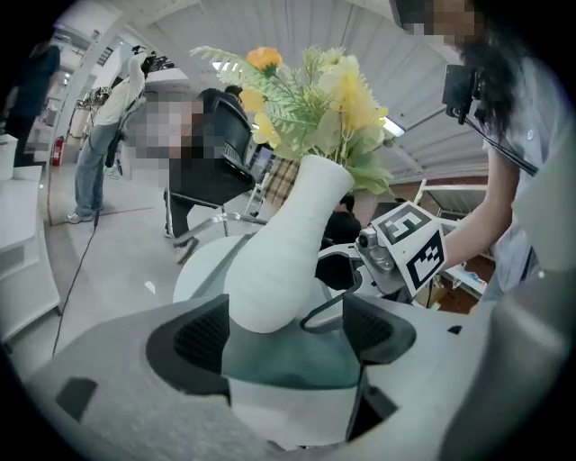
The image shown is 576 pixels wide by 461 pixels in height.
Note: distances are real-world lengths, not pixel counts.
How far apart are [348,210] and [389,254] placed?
1.47m

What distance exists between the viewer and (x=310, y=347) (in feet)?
0.51

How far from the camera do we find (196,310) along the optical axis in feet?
0.18

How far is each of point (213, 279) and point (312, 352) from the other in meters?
0.18

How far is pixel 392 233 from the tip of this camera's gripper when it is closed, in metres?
0.12

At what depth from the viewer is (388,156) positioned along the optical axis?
8.679 ft

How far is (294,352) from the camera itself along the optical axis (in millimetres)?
138

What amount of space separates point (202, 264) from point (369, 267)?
248 mm

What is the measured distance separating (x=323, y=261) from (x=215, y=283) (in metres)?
0.17

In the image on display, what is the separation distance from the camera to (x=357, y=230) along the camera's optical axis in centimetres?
138.9

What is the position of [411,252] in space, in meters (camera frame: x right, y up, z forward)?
(0.114, -0.023, 0.099)

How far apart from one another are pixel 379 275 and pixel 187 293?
23.1cm

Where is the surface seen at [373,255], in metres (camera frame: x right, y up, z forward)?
(0.103, -0.033, 0.148)

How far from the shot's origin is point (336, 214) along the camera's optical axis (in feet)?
4.63

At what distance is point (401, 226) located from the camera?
0.418ft

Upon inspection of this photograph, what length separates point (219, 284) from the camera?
0.18 m

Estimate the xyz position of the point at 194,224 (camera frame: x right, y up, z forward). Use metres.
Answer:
(-1.294, 0.047, 1.664)

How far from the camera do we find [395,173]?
10.161 ft
